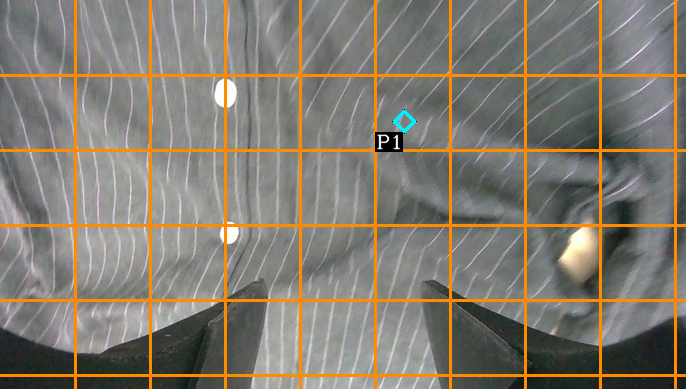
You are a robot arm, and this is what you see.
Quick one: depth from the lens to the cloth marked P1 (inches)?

7.1

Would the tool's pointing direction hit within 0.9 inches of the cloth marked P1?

No

